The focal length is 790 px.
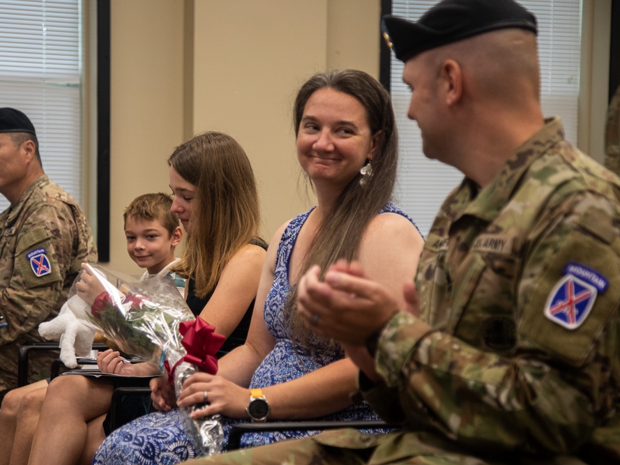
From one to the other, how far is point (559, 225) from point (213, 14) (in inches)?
154

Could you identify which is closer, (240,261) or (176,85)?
(240,261)

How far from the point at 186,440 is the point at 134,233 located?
5.11 ft

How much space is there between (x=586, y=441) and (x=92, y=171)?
4.24 metres

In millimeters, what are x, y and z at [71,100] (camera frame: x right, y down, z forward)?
(-1499, -829, 4969)

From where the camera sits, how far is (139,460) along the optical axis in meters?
1.89

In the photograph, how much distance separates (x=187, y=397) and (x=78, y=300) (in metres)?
0.62

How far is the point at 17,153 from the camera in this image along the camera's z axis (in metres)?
3.87

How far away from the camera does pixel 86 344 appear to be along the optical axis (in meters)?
2.91

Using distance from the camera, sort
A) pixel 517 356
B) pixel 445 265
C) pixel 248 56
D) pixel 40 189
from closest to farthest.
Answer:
pixel 517 356 < pixel 445 265 < pixel 40 189 < pixel 248 56

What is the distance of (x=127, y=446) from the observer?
75.1 inches

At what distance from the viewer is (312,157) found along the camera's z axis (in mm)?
2080

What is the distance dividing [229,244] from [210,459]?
1203 millimetres

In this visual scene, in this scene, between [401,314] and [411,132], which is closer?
[401,314]

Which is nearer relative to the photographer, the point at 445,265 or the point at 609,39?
the point at 445,265

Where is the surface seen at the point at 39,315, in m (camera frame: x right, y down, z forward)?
(-1.17, 0.36, 3.43)

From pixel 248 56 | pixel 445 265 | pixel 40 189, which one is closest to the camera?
pixel 445 265

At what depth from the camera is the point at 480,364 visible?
1.09 metres

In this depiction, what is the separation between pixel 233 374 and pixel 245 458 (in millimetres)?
829

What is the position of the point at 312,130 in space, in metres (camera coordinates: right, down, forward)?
(0.01, -0.28, 2.12)

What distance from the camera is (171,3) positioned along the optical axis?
4.92 m

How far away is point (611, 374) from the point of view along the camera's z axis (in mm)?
1053

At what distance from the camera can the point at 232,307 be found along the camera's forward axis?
2409 mm
